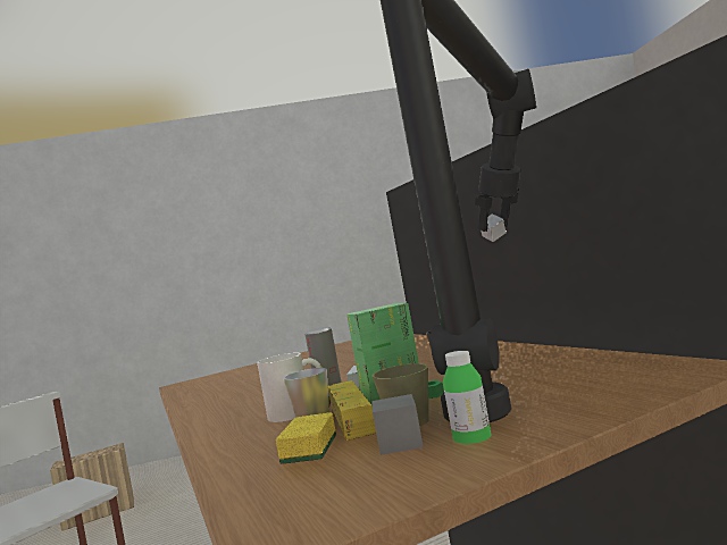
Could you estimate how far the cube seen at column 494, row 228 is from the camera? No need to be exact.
109 cm
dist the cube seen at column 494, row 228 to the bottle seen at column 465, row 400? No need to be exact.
54 cm
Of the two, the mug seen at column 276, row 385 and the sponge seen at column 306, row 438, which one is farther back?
the mug
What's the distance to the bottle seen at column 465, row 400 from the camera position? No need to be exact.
63 cm
